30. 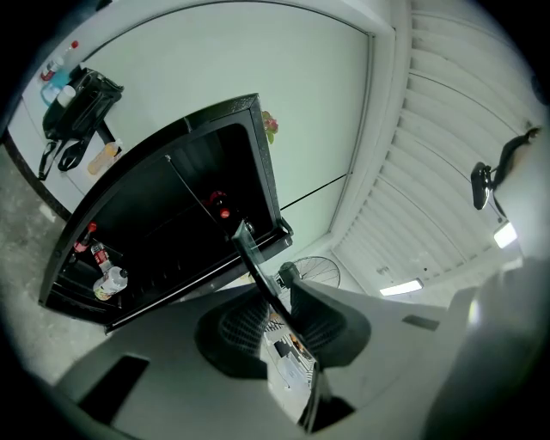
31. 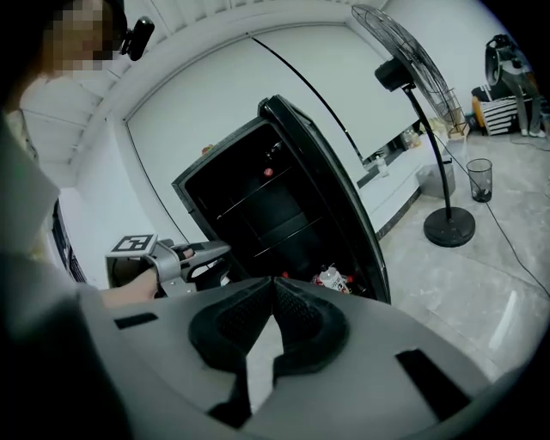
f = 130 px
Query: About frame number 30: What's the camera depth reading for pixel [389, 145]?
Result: 121.6 cm or so.
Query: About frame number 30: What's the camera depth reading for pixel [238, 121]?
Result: 16.0 cm, roughly.
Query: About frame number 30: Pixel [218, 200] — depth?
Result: That's 39.0 cm.
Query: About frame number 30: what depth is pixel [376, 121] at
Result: 101.7 cm, roughly.
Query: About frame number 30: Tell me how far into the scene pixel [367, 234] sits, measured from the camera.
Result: I'd estimate 239.3 cm.
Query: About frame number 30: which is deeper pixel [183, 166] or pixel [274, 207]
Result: Pixel [183, 166].
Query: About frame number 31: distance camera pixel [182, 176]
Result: Estimated at 32.8 cm.
